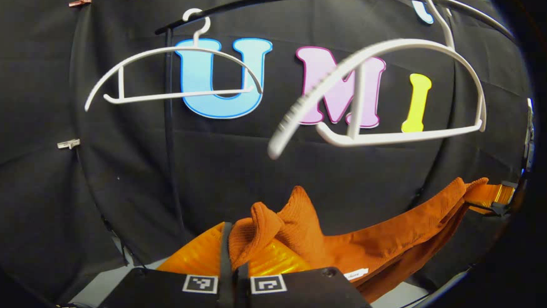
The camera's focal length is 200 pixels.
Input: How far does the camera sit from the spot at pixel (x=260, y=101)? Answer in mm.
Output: 620 mm
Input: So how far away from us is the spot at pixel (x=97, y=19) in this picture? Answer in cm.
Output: 39 cm
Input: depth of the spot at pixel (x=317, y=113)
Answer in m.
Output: 0.64 m
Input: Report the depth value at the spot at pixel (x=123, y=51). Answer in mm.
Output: 496 mm
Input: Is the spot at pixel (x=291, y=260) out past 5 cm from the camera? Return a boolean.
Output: True
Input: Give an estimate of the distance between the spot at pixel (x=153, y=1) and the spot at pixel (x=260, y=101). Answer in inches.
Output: 24 in
